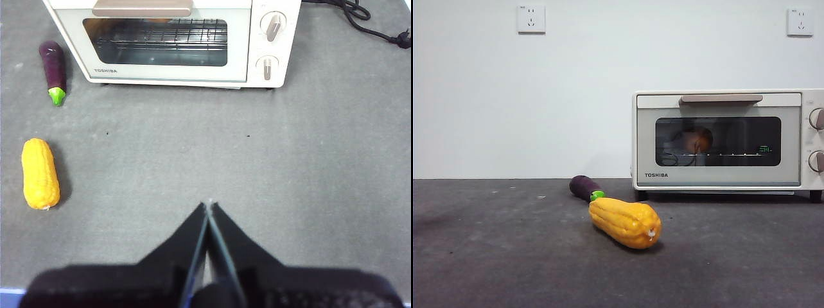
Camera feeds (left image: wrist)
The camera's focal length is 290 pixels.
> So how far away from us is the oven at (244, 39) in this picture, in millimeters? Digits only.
439
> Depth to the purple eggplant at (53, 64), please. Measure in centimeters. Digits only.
56.8
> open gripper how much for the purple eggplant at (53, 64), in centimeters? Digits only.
3.6
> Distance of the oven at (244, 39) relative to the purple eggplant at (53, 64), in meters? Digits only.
0.380
